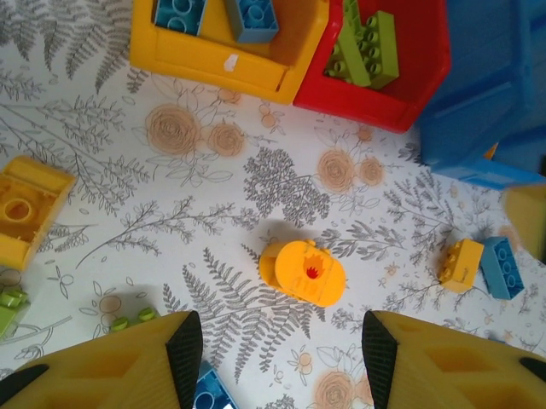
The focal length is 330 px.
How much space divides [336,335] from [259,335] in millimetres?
72

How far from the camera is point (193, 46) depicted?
0.712 feet

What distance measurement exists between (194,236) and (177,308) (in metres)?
0.052

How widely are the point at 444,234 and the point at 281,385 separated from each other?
23.1cm

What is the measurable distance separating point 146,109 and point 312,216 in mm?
158

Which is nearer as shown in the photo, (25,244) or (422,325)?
(422,325)

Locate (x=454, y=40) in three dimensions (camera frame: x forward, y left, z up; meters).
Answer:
(0.334, -0.181, 0.167)

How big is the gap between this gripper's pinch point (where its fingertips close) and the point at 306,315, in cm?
19.3

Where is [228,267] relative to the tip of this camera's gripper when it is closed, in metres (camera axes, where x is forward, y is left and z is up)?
(0.160, 0.038, -0.013)

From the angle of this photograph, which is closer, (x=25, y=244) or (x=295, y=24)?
(x=25, y=244)

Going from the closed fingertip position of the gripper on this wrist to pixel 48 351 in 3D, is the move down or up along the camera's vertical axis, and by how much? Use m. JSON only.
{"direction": "down", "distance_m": 0.054}

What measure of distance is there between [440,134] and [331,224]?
0.151 m

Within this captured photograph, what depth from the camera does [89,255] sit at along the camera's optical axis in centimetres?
21.5

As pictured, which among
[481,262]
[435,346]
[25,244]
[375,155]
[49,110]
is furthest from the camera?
[481,262]

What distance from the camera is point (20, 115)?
208 millimetres

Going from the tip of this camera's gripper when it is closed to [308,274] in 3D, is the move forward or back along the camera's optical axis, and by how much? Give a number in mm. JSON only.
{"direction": "forward", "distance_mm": 152}

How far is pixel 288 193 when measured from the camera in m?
0.283

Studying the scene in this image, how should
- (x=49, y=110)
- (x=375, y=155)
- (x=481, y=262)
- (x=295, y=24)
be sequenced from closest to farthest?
(x=49, y=110)
(x=295, y=24)
(x=375, y=155)
(x=481, y=262)

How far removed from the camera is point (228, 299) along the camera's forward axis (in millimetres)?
250

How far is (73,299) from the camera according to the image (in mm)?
208

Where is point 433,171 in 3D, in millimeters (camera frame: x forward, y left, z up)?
(327, -156, 33)

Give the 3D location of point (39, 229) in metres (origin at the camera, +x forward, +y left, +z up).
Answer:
(0.187, 0.134, -0.014)

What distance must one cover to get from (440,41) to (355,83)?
7.9 cm

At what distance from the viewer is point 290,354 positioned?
0.872 ft

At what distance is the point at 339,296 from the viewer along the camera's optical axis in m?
0.255

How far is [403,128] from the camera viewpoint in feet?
1.010

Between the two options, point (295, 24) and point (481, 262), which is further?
point (481, 262)
